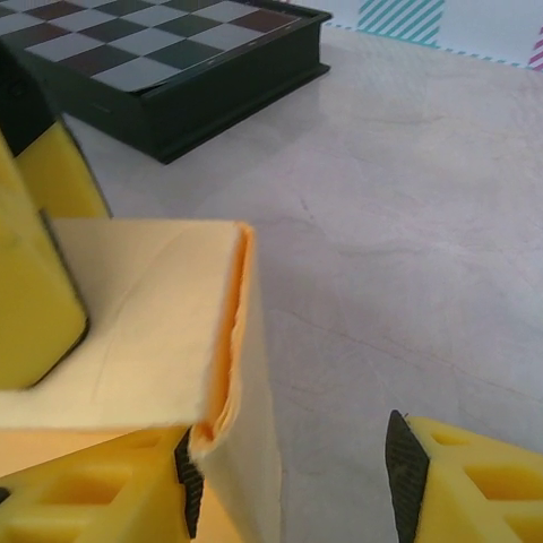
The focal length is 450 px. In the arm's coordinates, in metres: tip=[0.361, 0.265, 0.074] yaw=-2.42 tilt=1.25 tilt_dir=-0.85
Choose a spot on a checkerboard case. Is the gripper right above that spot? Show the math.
Checkerboard case: at (161, 74)
Spot straight below the gripper: (297, 529)
Error right in the image ≈ -0.083 m
Error up in the image ≈ 0.239 m
Image right, in the arm's axes = (cos(yaw), sin(yaw)) = (cos(-2.42), sin(-2.42)) = (-0.751, -0.661)
Image up, in the arm's axes = (-sin(yaw), cos(yaw)) = (0.661, -0.751)
Move = error right × image right + error up × image up = -0.083 × (-0.751, -0.661) + 0.239 × (0.661, -0.751) = (0.220, -0.125) m
Target = tip + move = (0.361, 0.265) + (0.220, -0.125) = (0.581, 0.140) m
Distance to move = √(0.220² + (-0.125)²) = 0.253 m
Lined up (within 0.02 m)? 0.253 ≥ 0.02, so no
